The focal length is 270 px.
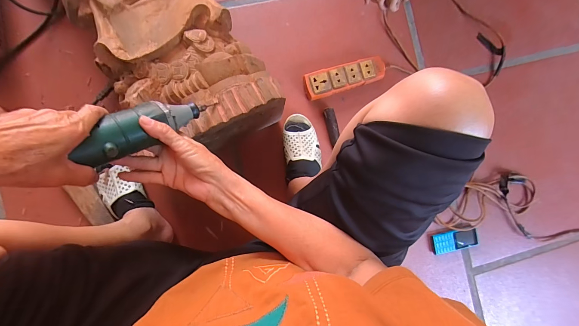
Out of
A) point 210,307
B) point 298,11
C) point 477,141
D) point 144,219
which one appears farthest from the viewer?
point 298,11

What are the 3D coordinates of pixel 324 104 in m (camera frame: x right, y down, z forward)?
(0.087, -0.147, 0.675)

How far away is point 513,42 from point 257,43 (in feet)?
2.288

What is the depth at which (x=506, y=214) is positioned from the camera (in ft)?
2.359

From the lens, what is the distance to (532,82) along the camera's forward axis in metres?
0.742

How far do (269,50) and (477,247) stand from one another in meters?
0.753

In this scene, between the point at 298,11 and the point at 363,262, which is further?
the point at 298,11

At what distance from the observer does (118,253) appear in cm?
35.5

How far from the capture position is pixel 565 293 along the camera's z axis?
0.735 meters

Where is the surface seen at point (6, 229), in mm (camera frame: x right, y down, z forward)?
(-315, 73, 300)

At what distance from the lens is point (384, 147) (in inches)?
10.98

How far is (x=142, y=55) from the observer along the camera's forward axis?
1.389 feet

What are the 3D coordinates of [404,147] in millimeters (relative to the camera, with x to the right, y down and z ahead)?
(114, -15, 269)

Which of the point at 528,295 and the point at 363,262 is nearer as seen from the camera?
the point at 363,262

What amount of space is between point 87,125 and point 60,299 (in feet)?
0.596

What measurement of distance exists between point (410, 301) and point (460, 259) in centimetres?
60.8

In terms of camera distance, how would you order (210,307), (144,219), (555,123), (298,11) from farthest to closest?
1. (555,123)
2. (298,11)
3. (144,219)
4. (210,307)

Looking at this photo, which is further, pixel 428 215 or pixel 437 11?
pixel 437 11

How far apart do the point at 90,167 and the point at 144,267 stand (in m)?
0.158

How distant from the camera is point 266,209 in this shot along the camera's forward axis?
355 millimetres

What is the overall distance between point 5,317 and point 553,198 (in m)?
1.135

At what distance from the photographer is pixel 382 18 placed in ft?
2.267

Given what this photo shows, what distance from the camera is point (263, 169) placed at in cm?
66.6
